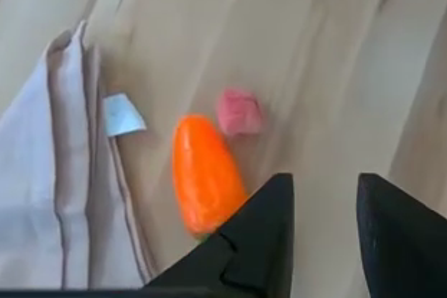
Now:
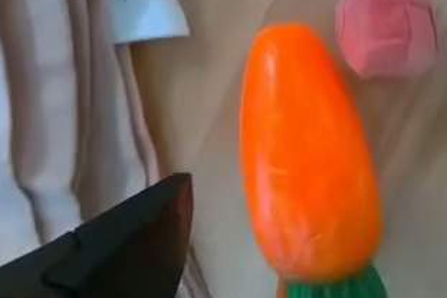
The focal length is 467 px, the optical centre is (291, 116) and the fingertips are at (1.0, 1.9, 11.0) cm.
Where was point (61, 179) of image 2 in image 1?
[80, 207]
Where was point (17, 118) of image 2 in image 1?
[58, 175]
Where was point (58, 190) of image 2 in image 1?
[78, 214]
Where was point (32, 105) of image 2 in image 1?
[65, 166]
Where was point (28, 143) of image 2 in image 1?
[62, 188]
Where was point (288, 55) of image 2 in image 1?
[195, 131]
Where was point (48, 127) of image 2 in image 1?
[74, 178]
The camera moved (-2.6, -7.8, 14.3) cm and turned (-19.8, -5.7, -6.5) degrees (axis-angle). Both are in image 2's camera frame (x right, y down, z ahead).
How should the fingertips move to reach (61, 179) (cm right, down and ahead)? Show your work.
In image 1: (80, 207)
Lens distortion: small
With the camera's turn undone = (80, 207) rotated by (19.8, 5.7, 6.5) degrees = (134, 23)
Disparity in y = 23 - 179 = -156 px
Pixels from centre = 23 - 116 = -93 px
Depth = (focal length × move down - pixels from centre × move ahead) / disparity = (467 × (-7.8) - (-93) × 14.3) / (-156) = (-3642.6 - (-1329.9)) / (-156) = -2312.7 / (-156) = 14.8 cm
Right of the camera = (x - centre x) × depth / focal length = (61 - 291) × 14.8 / 467 = -7.3 cm
Down from the camera = (y - centre y) × depth / focal length = (179 - 116) × 14.8 / 467 = 2.0 cm
Offset = (right, down, depth) - fingertips = (-7.3, 2.0, 14.8) - (1.0, 1.9, 11.0) = (-8.3, 0.1, 3.8) cm
Is that point where the fingertips would close? no
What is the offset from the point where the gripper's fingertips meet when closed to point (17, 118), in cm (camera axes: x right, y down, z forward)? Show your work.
In image 1: (58, 175)
Lens distortion: small
With the camera's turn undone = (58, 175) rotated by (19.8, 5.7, 6.5) degrees = (113, -11)
Disparity in y = -11 - 118 = -129 px
Pixels from centre = -11 - 116 = -127 px
Depth = (focal length × move down - pixels from centre × move ahead) / disparity = (467 × (-7.8) - (-127) × 14.3) / (-129) = (-3642.6 - (-1816.1)) / (-129) = -1826.5 / (-129) = 14.2 cm
Right of the camera = (x - centre x) × depth / focal length = (17 - 291) × 14.2 / 467 = -8.3 cm
Down from the camera = (y - centre y) × depth / focal length = (118 - 116) × 14.2 / 467 = 0.1 cm
Offset = (right, down, depth) - fingertips = (-8.3, 0.1, 14.2) - (1.0, 1.9, 11.0) = (-9.3, -1.8, 3.2) cm
Is that point where the fingertips would close? no
